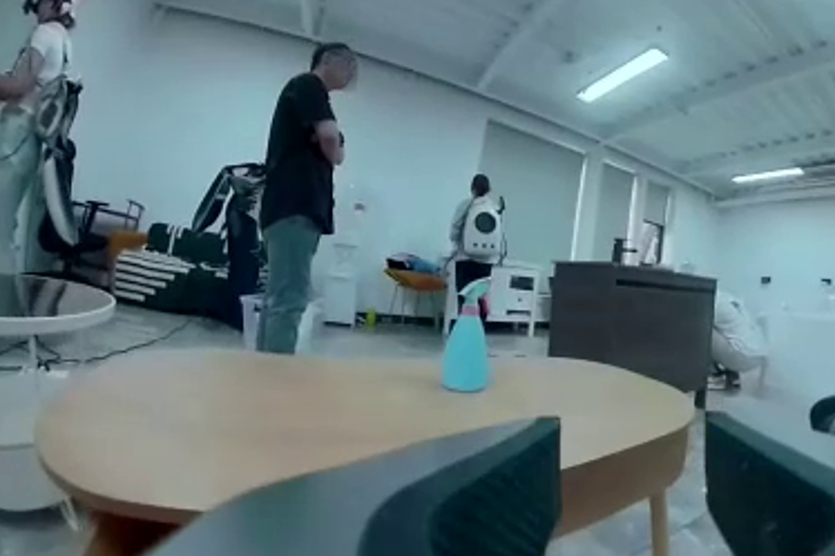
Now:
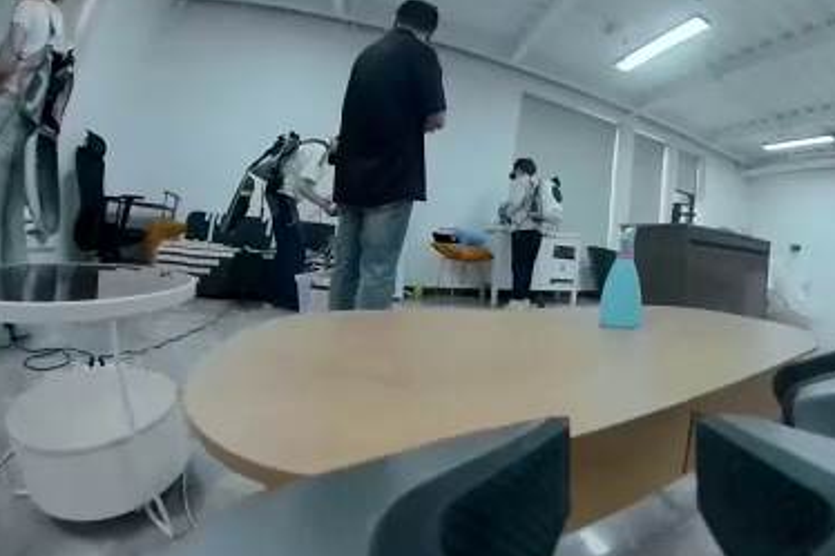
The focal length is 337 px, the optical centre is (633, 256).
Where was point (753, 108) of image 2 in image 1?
[721, 139]
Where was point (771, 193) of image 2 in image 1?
[742, 224]
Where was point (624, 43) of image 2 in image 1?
[587, 73]
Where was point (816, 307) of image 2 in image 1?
[766, 344]
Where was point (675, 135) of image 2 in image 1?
[644, 165]
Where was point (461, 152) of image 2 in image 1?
[420, 179]
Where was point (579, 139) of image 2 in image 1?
[545, 168]
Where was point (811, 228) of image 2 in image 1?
[782, 260]
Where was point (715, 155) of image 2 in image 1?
[686, 186]
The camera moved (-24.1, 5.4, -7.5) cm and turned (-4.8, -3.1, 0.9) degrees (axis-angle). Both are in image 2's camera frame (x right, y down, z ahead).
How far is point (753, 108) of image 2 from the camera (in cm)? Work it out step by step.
In image 1: (721, 139)
Lens distortion: too large to triangulate
Estimated depth ≈ 442.9 cm
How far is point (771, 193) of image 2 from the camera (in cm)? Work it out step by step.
In image 1: (742, 224)
Lens distortion: small
Corrected for the turn = (742, 224) rotated by (4.8, 3.1, -0.9) degrees = (763, 192)
Disparity in x = 763 - 771 = -8 px, too small to triangulate
Estimated depth ≈ 559.5 cm
